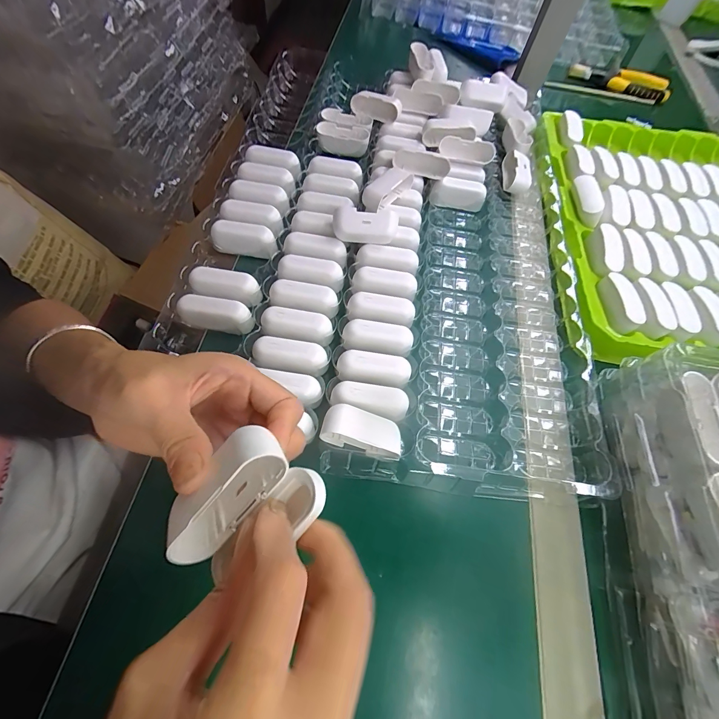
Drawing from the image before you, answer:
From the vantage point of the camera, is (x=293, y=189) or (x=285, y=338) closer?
(x=285, y=338)

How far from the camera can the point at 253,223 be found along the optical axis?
352 millimetres

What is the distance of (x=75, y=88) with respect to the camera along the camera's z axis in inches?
22.29

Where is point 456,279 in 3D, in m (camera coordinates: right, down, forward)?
(0.106, -0.087, 0.374)

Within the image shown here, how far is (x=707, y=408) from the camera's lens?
0.243 meters

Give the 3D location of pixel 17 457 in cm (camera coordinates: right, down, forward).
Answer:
(-23.1, 6.7, 23.3)

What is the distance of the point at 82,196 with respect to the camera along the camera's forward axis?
818 millimetres

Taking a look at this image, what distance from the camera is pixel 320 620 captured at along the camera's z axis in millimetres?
122

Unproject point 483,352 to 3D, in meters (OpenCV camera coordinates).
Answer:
(0.119, -0.007, 0.332)

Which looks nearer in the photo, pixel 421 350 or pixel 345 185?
pixel 421 350

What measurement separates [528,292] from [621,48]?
1.795 ft

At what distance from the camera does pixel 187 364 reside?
0.634 feet

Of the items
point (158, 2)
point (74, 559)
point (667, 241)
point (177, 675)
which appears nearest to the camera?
point (177, 675)

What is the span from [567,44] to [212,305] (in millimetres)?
750

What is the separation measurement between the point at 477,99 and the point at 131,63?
0.617 metres

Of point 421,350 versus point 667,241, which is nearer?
point 421,350

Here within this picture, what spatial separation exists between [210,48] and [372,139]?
0.726 metres

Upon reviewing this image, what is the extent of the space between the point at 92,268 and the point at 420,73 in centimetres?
74.8

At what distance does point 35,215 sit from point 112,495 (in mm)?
586

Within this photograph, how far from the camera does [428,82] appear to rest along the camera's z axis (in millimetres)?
449

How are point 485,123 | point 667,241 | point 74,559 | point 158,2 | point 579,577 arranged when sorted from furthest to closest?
point 158,2 > point 485,123 > point 667,241 > point 74,559 > point 579,577

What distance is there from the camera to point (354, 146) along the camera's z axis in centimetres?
42.5

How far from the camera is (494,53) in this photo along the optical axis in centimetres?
58.1
